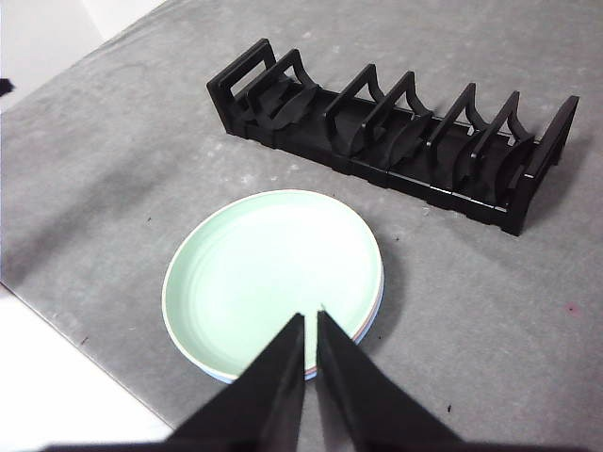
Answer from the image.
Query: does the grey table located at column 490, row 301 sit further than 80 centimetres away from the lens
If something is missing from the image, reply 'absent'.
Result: no
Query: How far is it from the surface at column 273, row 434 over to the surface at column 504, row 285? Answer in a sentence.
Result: The vector from the surface at column 273, row 434 to the surface at column 504, row 285 has a length of 34.9 centimetres.
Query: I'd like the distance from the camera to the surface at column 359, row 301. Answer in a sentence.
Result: Relative to the camera, the surface at column 359, row 301 sits at a depth of 37.8 centimetres.
